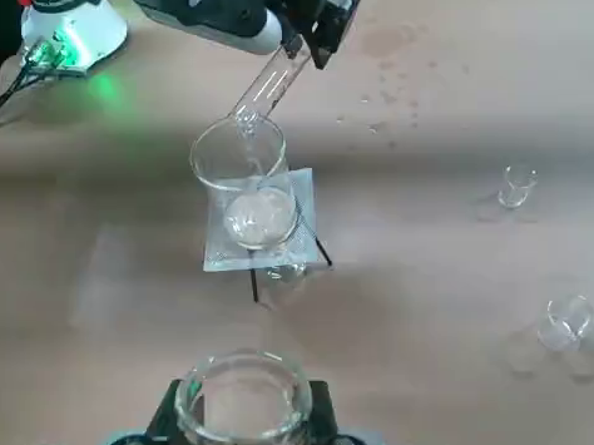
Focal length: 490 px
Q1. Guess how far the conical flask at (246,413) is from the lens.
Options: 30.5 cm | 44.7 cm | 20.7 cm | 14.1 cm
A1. 14.1 cm

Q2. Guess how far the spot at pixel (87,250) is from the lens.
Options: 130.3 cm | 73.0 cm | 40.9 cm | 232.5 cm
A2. 73.0 cm

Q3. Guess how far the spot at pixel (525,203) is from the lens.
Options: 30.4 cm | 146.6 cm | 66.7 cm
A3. 66.7 cm

